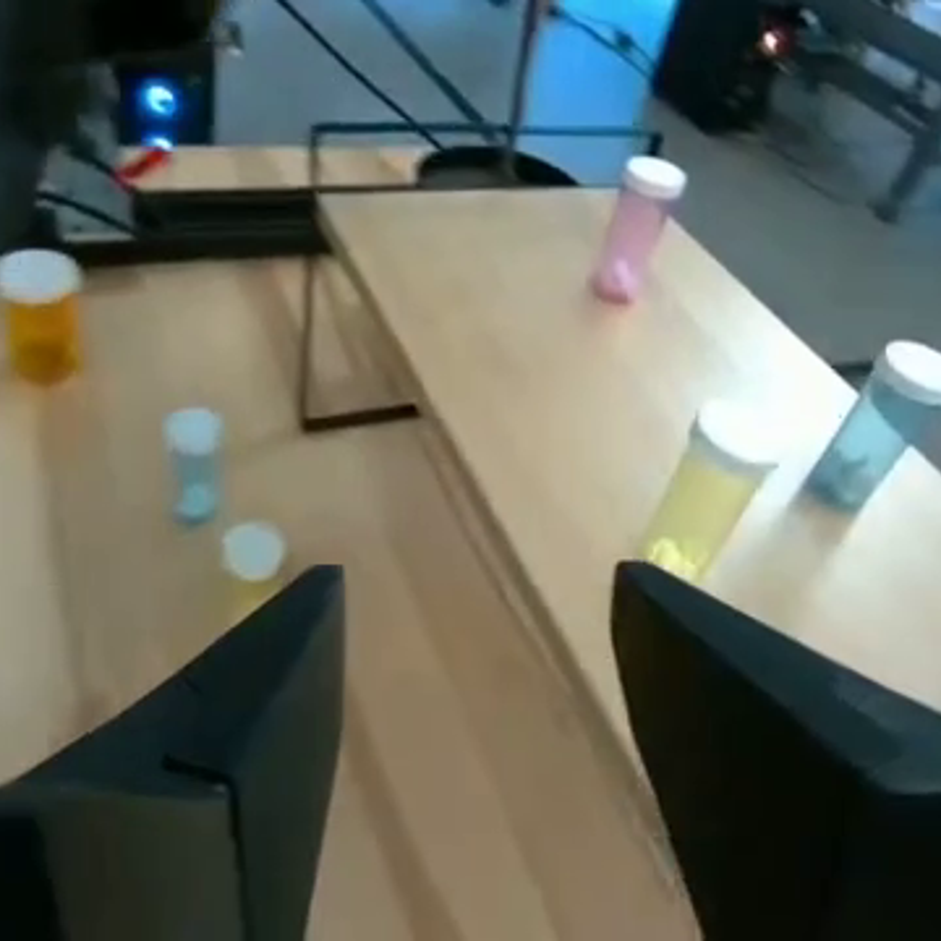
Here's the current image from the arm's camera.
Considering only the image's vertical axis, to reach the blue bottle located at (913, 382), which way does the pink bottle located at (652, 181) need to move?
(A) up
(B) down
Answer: (B) down
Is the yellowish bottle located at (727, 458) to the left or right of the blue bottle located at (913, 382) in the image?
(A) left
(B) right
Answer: (A) left
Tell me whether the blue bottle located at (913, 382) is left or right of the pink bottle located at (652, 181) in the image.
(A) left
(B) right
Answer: (B) right
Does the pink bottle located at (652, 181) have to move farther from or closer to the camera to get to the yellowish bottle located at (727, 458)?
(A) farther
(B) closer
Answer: (B) closer
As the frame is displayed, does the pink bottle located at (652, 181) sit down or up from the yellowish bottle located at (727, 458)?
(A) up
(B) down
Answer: (A) up
